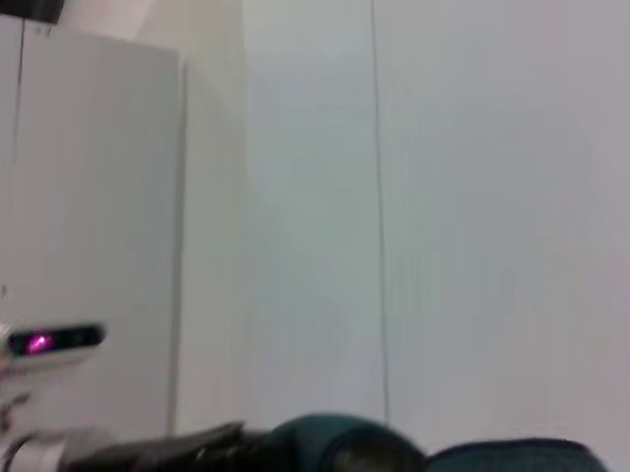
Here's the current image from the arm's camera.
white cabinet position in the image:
(99,197)
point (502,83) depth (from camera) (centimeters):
60
